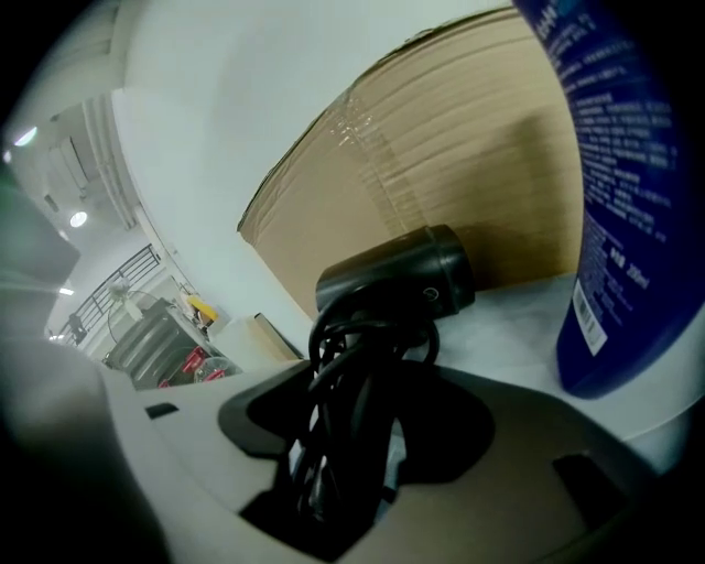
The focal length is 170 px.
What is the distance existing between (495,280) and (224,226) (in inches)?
19.24

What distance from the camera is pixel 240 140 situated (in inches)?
6.72

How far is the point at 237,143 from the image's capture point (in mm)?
176

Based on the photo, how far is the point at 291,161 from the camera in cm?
15.3

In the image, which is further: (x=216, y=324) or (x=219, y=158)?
(x=216, y=324)

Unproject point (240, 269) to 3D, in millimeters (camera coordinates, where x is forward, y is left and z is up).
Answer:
(421, 318, 30)

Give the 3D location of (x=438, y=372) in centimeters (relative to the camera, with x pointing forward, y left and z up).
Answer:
(6.8, -4.1, -4.4)

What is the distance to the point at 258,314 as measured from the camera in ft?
1.987

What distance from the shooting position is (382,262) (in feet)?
0.358

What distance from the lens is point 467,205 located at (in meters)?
0.103

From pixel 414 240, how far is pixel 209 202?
449 millimetres

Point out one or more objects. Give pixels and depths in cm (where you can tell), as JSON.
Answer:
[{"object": "black hair dryer", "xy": [402, 275], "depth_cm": 10.1}, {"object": "blue bottle", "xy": [628, 198]}, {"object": "white sink counter", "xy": [518, 321]}, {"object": "cardboard sheet", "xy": [473, 144], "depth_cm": 7.7}]

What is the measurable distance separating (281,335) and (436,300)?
676mm

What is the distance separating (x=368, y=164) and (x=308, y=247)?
5.17 inches

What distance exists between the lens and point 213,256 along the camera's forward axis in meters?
0.486

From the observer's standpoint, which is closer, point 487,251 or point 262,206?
point 487,251

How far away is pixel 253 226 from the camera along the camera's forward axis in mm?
260

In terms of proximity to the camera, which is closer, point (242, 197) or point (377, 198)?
point (377, 198)
